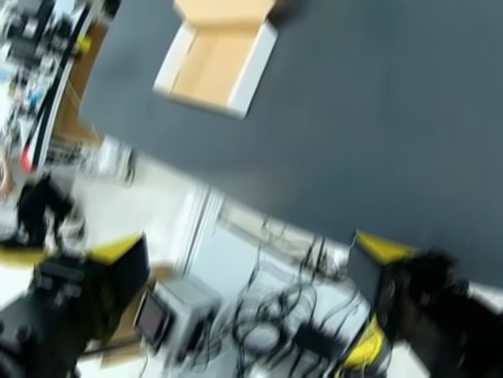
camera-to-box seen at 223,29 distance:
42.2 cm.
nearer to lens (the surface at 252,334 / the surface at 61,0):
The surface at 252,334.
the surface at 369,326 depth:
89.3 cm.
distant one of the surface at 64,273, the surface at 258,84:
The surface at 258,84.
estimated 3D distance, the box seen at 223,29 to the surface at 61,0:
255.0 cm.
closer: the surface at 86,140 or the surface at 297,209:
The surface at 297,209.
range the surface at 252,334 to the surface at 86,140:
148.4 cm.
